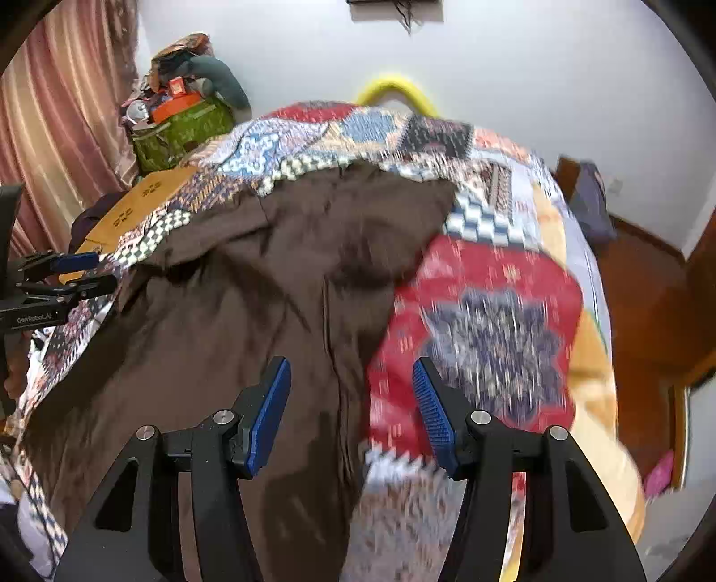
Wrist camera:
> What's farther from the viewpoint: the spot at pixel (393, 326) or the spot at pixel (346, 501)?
the spot at pixel (393, 326)
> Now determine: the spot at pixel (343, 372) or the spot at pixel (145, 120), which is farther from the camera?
the spot at pixel (145, 120)
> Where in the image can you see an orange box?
(175, 105)
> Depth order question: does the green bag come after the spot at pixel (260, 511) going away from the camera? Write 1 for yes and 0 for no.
1
